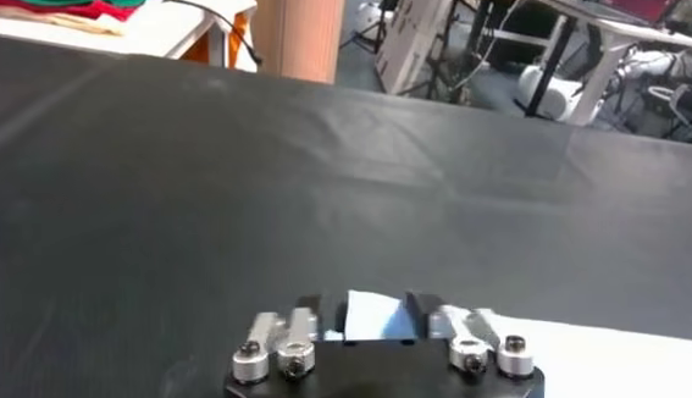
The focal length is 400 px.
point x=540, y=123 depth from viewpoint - 19.5 in
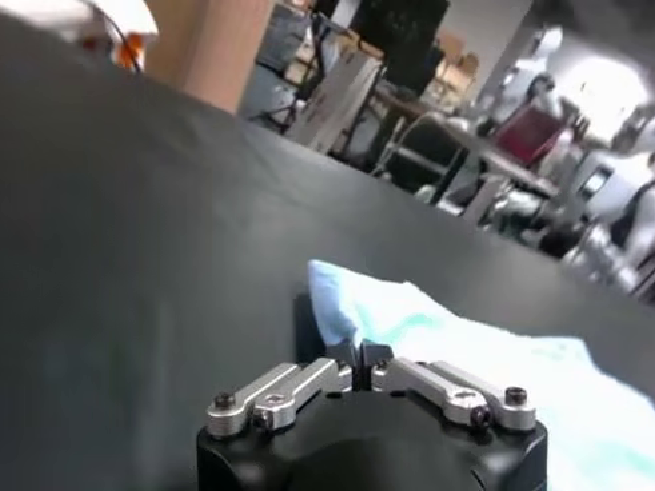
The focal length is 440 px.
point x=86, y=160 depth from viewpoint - 12.0 in
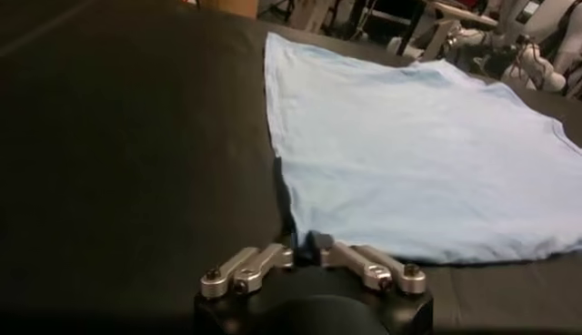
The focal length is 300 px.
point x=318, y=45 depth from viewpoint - 22.4 in
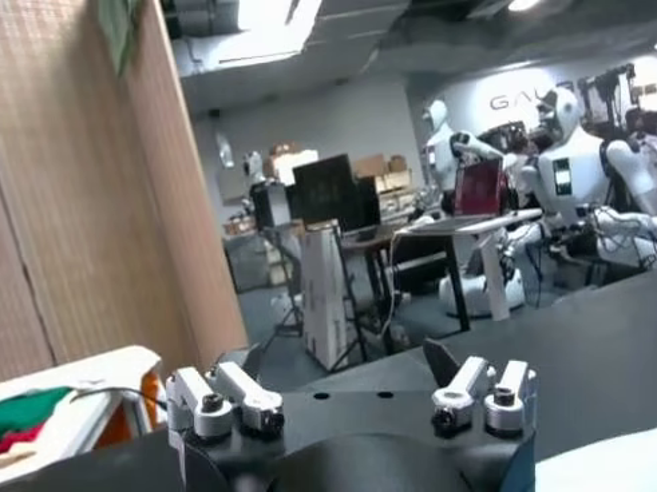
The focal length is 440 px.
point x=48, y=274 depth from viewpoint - 60.3 in
